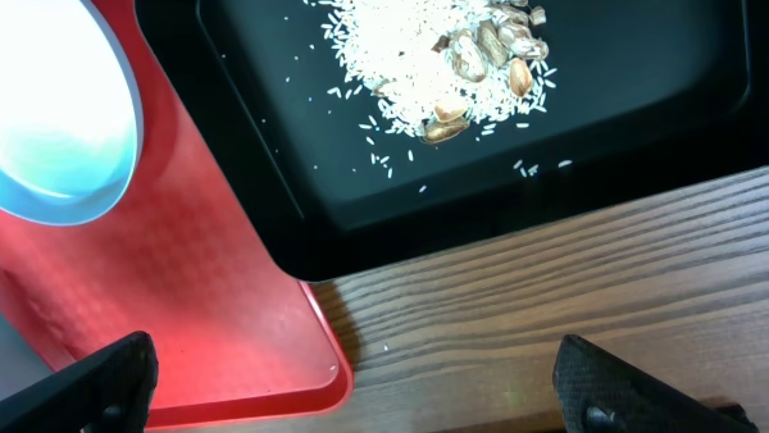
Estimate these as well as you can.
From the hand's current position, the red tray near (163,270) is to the left.
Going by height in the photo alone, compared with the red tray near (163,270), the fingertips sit lower.
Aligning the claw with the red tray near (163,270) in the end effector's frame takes 152 mm to the left and 114 mm down.
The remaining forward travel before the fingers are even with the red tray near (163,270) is 201 mm.
